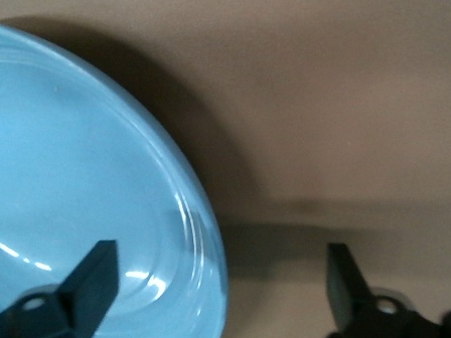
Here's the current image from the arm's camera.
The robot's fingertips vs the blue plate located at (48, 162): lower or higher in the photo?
In the photo, the robot's fingertips appear lower than the blue plate located at (48, 162).
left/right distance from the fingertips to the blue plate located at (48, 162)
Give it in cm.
8.1 cm to the left, more or less.
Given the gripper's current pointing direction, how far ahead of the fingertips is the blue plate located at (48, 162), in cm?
Approximately 1.8 cm.
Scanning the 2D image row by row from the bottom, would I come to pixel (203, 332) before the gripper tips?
Yes.
